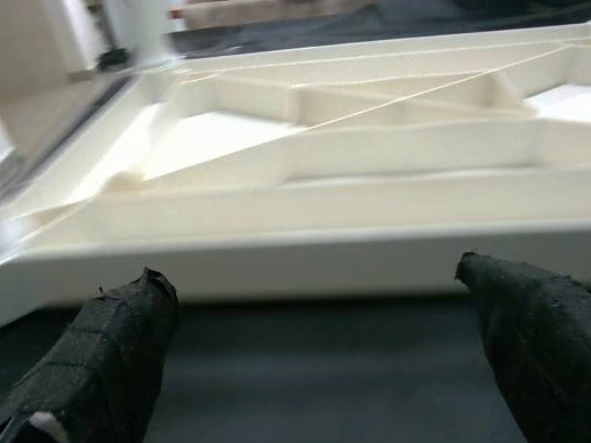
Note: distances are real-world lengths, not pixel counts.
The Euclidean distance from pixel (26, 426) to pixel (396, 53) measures 47.4 cm.
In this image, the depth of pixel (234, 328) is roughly 19.9 cm.
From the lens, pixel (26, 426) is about 5.6 cm away.
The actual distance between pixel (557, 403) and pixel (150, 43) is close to 45.0 cm.
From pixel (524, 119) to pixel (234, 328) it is 21.8 cm.
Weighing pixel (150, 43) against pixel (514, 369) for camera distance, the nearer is pixel (514, 369).
